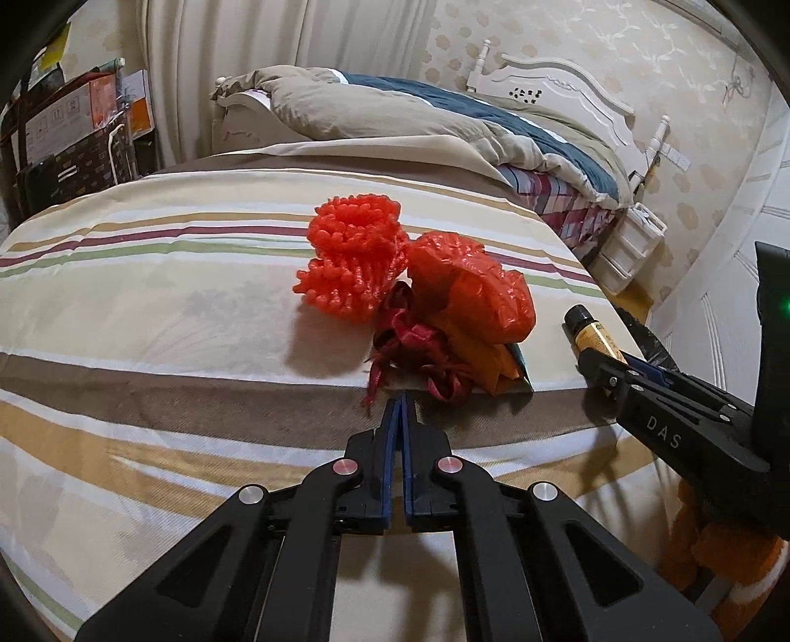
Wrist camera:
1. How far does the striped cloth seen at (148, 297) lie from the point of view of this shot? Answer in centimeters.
Maybe 13.5 cm.
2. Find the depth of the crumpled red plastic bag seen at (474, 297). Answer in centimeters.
It's roughly 12.3 cm from the lens.
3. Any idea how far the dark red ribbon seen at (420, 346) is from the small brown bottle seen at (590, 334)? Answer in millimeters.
Roughly 124 mm in a straight line.
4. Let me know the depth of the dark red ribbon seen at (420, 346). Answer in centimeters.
Looks like 13.2 cm.
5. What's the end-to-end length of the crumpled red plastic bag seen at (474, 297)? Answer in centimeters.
That's around 6.3 cm.
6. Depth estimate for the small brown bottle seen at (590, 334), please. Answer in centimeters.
The camera is 17.0 cm from the small brown bottle seen at (590, 334).
